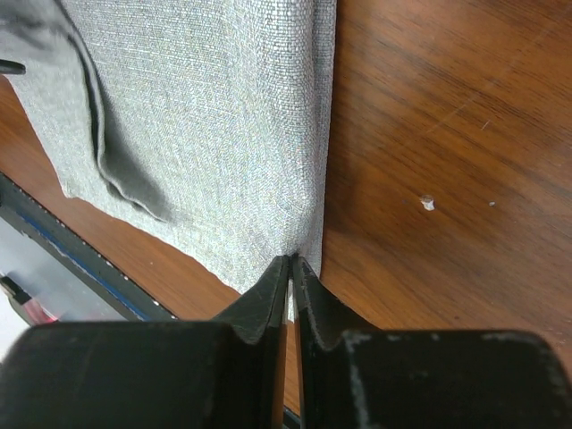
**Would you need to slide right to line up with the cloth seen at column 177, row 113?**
nope

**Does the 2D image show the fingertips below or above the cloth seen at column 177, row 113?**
In the 2D image, the fingertips are below the cloth seen at column 177, row 113.

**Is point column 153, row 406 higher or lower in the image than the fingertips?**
Point column 153, row 406 is lower in the image.

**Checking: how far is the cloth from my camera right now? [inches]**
Close to 6.6 in.

